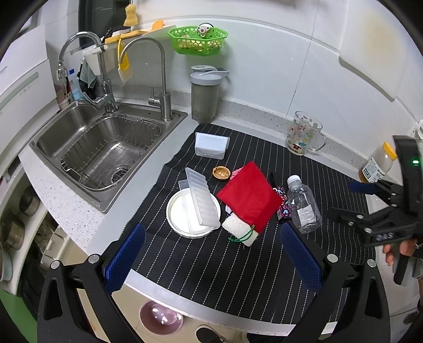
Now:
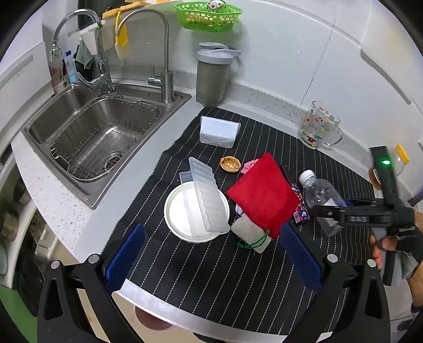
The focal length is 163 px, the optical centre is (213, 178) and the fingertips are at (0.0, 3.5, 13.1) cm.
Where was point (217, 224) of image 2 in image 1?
[210, 222]
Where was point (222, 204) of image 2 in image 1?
[214, 205]
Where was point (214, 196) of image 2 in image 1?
[207, 199]
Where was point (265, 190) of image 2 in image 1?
[249, 193]
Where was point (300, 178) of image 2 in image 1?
[287, 182]
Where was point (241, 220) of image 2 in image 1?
[230, 218]
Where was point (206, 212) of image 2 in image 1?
[200, 213]
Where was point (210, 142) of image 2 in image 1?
[204, 154]
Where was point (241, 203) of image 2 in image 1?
[230, 204]
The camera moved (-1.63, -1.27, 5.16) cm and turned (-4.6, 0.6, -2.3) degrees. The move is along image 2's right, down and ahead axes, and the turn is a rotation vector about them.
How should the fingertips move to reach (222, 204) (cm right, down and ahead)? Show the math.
Same point in image 1: (214, 205)
Lens distortion: small
With the camera's turn undone = (214, 205) rotated by (4.6, -0.6, 2.3) degrees = (211, 192)
Shift in y = 192 - 204 = -12 px
Pixels from centre = 192 - 178 = 14 px
Depth = (focal length · move down - pixels from centre · move ahead) / shift = (163 · (-1.27) - 14 · 5.16) / (-12) = (-207.01 - 72.24) / (-12) = -279.25 / (-12) = 23.3 cm
Right of the camera = (x - centre x) · depth / focal length = (222 - 213) · 23.3 / 163 = 1.3 cm
Down from the camera = (y - centre y) · depth / focal length = (204 - 178) · 23.3 / 163 = 3.7 cm
Offset = (right, down, depth) - fingertips = (1.3, 3.7, 23.3) - (0.0, 3.5, 13.1) = (1.3, 0.2, 10.2) cm
Between the fingers? no
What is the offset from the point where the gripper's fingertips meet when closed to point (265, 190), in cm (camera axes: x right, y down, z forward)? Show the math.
Same point in image 1: (249, 193)
Lens distortion: too large to triangulate
Depth ≈ 22.6 cm
Right of the camera ≈ 7.5 cm
Down from the camera ≈ 1.8 cm
Offset = (right, down, depth) - fingertips = (7.5, 1.8, 22.6) - (0.0, 3.5, 13.1) = (7.5, -1.7, 9.5) cm
Between the fingers? no
